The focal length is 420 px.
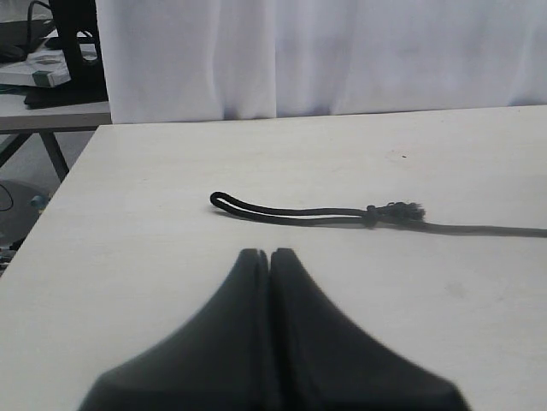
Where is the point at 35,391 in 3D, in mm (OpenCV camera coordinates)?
(-163, 142, 293)

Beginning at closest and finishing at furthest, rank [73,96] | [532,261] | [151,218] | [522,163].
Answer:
[532,261] < [151,218] < [522,163] < [73,96]

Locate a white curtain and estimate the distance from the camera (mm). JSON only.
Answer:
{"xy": [299, 51], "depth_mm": 639}

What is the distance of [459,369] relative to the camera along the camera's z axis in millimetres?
300

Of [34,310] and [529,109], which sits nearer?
[34,310]

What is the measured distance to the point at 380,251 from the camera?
0.407 m

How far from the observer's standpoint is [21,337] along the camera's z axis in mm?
331

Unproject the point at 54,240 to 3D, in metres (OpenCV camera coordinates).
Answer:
(-0.222, 0.055, 0.432)

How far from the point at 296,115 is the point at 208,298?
40.9 centimetres

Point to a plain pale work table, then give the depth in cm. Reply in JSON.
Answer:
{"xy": [171, 171], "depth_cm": 54.6}

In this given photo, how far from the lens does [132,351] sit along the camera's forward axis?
1.044 feet

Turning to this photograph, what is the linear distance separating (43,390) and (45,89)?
0.622 m

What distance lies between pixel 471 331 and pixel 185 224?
0.927 feet

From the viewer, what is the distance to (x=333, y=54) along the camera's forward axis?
643 mm

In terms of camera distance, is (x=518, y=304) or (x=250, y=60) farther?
(x=250, y=60)

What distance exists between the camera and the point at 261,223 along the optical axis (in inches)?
17.56

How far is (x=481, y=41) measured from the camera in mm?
651

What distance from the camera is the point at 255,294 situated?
0.087 m

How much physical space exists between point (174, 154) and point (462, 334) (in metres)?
0.414
